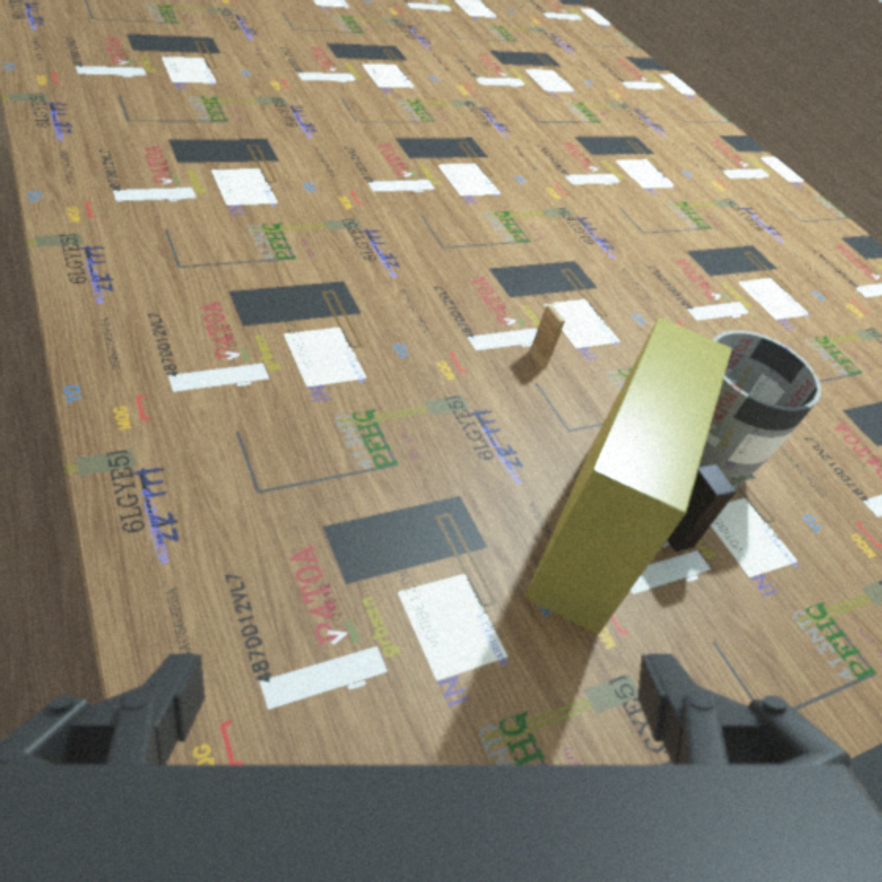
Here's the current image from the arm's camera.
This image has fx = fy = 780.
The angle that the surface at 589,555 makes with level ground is 90 deg.
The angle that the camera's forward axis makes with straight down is 44 deg.
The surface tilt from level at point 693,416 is 0 deg.
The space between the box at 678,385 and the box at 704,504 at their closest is 1.5 cm.
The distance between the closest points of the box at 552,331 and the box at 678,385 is 9.2 cm.
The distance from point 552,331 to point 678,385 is 19.0 cm.
